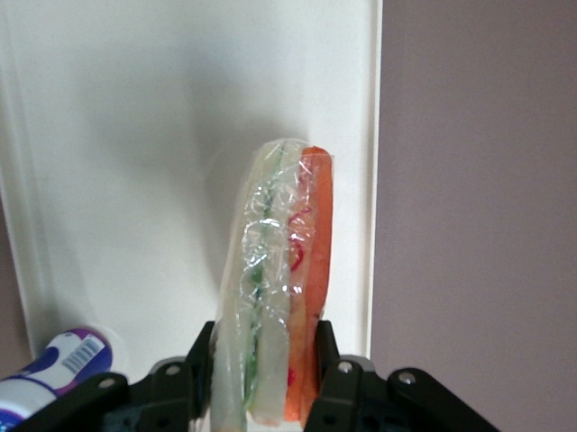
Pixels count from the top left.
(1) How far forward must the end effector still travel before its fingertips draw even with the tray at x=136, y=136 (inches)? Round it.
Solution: 4
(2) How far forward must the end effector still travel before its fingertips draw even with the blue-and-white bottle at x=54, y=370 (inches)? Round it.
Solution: 3
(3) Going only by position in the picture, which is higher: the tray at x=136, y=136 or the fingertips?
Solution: the tray at x=136, y=136
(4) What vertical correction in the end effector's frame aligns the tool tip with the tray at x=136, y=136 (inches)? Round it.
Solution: up: 4
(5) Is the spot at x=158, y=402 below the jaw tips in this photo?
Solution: yes
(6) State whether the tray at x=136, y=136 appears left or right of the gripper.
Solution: left
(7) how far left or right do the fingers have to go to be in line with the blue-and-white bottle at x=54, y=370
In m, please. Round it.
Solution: left: 0.15
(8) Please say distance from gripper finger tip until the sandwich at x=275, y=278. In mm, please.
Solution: 32
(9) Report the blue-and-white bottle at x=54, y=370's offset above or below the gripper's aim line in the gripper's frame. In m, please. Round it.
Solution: down: 0.06
